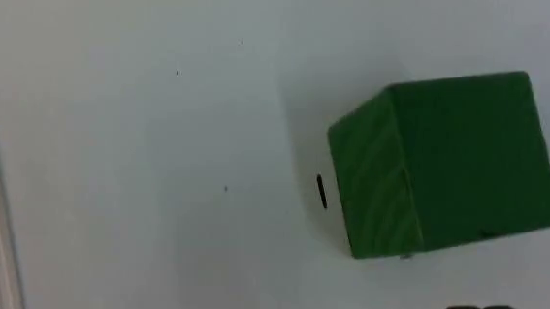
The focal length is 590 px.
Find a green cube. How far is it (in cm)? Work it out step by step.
Pixel: (443, 165)
Opposite edges: (425, 80), (458, 244)
Span in pixels = √((458 − 425)² + (244 − 80)²) = 167 px
Physical span ≈ 5.0 cm
Depth = focal length × physical span / span in pixels = 590 × 5.0 / 167 = 17.7 cm
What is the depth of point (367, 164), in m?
0.198
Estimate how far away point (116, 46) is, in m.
0.217
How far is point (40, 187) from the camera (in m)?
0.200
